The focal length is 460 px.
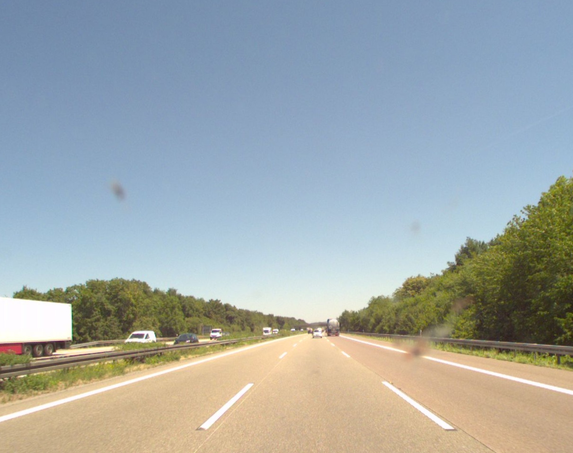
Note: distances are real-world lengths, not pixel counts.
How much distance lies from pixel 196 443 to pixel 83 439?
1.69m

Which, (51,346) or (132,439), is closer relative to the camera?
(132,439)

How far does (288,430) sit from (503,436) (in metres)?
3.03

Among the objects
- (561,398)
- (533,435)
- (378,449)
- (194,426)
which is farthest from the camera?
(561,398)

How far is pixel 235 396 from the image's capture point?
32.5 feet

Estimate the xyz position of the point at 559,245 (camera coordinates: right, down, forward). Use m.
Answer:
(16.11, 1.17, 26.87)

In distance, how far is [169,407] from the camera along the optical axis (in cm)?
869

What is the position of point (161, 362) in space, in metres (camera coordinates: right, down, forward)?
(-5.97, 6.42, 21.29)

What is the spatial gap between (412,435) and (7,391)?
1047cm

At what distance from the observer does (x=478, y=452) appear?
4944 millimetres

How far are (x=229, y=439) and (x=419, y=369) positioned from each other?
37.9ft

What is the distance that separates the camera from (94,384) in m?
13.2

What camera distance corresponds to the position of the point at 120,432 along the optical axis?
6603 millimetres

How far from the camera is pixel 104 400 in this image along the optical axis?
32.6 feet

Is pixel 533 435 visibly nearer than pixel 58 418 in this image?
Yes

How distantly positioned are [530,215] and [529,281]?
619 centimetres

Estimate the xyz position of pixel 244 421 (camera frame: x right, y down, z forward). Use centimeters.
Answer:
(-69, 312, 704)

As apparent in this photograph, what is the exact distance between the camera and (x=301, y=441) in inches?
225

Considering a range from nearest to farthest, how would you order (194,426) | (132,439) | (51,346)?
(132,439) → (194,426) → (51,346)

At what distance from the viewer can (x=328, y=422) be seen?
6.82 m

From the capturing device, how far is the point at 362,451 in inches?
203

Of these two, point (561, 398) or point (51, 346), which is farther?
point (51, 346)

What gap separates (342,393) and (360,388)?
3.15ft
